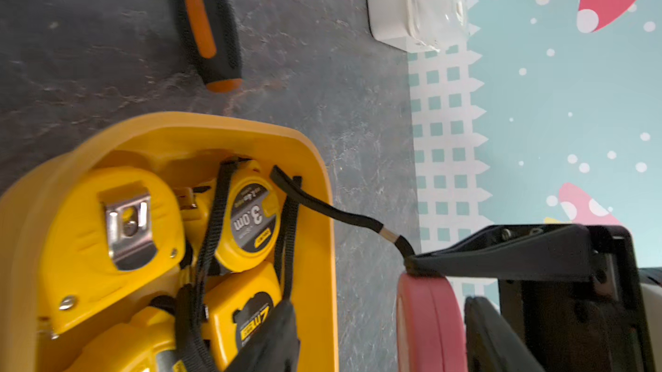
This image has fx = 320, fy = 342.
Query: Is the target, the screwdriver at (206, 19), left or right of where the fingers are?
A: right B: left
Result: B
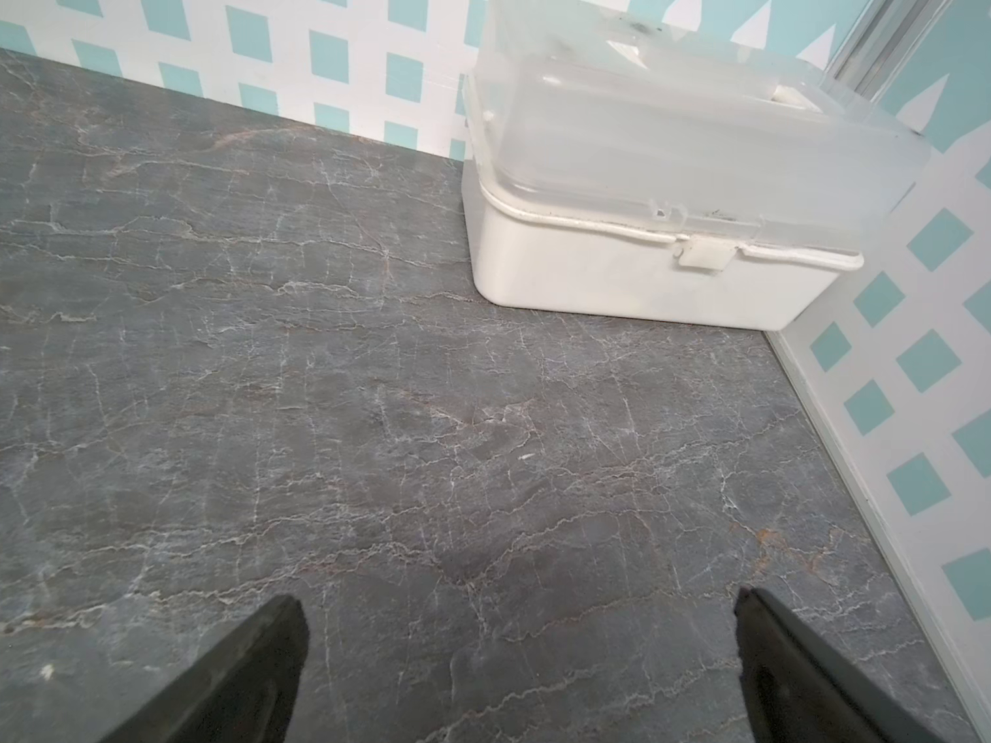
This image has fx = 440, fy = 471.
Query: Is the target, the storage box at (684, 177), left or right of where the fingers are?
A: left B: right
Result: B
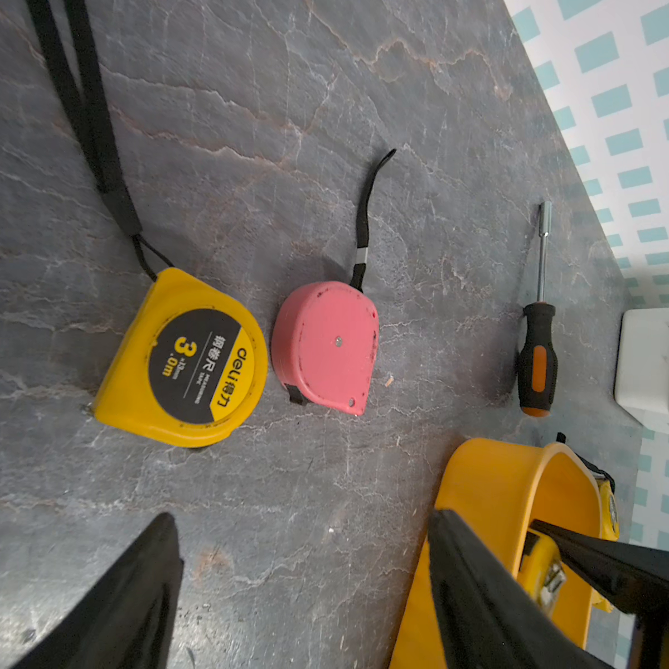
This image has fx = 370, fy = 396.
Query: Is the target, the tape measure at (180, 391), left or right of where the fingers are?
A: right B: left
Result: B
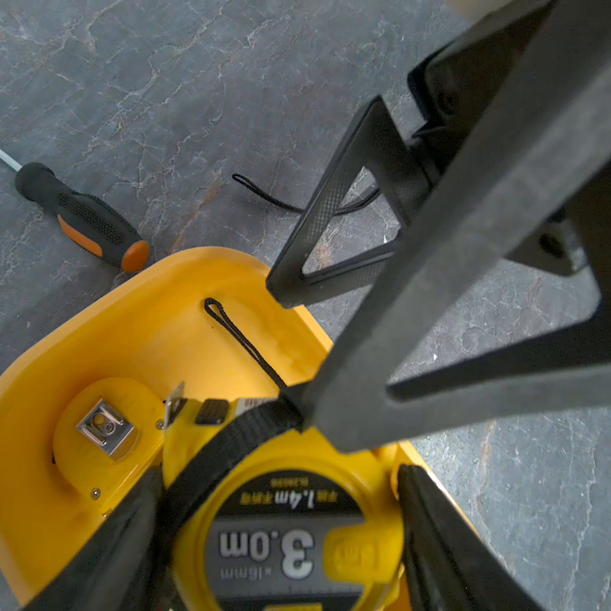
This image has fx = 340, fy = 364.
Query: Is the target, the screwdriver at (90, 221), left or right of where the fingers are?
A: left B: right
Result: A
